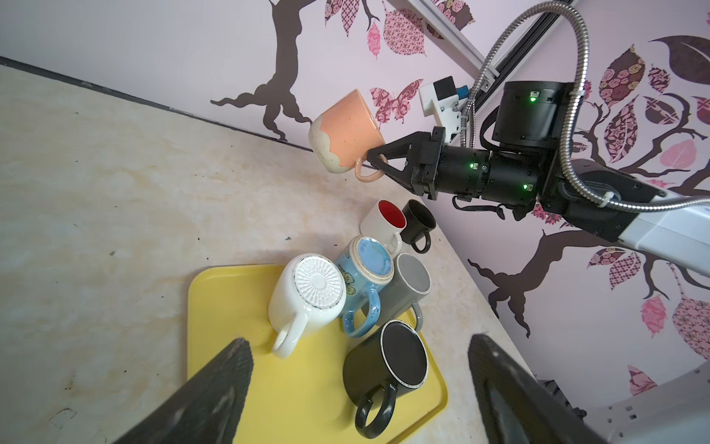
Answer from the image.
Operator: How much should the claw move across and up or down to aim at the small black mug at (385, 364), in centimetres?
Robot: 3.5 right and 20.3 down
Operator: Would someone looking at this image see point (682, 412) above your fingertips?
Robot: no
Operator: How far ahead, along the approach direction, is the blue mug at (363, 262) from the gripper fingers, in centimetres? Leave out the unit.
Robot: 23.2
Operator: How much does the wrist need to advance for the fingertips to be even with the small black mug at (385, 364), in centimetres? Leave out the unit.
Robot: 13.0
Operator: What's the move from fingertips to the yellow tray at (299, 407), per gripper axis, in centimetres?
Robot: 7.2 left, 25.4 down and 11.3 forward
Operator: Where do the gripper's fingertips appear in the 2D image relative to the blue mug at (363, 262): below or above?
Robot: below
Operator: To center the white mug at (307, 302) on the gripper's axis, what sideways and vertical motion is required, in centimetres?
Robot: 6.1 left and 14.2 down
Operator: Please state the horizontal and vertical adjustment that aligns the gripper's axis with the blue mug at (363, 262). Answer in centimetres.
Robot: 1.0 right and 13.7 down
